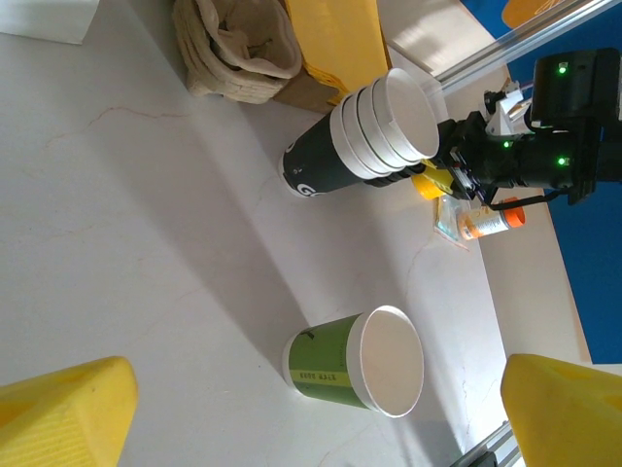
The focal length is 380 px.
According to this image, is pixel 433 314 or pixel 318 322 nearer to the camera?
pixel 318 322

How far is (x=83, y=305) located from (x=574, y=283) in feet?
2.601

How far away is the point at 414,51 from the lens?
805 mm

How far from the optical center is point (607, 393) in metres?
0.070

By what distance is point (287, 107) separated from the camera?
472mm

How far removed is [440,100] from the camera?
85.5 cm

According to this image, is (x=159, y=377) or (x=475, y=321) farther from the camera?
(x=475, y=321)

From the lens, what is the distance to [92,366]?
0.279 ft

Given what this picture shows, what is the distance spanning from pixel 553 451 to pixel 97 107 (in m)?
0.352

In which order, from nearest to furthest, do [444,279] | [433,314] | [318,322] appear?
[318,322] → [433,314] → [444,279]

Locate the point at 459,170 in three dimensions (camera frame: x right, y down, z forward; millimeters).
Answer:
(168, -71, 433)

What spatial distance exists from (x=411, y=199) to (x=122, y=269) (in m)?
0.467

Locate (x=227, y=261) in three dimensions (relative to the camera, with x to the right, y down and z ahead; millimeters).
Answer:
(-78, 26, 356)

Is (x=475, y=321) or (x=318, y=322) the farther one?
(x=475, y=321)

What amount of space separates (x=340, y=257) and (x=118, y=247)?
10.06 inches

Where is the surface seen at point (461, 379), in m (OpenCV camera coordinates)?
(0.234, 0.230, 0.595)

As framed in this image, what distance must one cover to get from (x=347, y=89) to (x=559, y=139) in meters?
0.243

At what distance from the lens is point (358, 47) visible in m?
0.526

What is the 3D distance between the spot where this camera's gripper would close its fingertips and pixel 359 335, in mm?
210

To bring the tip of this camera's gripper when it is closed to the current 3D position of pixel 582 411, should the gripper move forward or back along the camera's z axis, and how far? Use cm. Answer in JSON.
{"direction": "back", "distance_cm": 2.6}

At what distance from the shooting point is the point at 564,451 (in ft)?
0.236

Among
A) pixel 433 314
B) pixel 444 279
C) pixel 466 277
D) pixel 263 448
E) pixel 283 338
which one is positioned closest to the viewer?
pixel 263 448

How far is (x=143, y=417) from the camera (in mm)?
273

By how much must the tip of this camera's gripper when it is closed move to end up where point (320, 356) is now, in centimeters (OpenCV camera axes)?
(0.6, 7.0, 23.1)

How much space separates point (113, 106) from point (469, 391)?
0.621 meters

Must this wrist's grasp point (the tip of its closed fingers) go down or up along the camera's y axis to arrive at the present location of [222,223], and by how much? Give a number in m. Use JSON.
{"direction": "up", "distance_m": 0.044}

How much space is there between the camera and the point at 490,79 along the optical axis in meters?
0.846
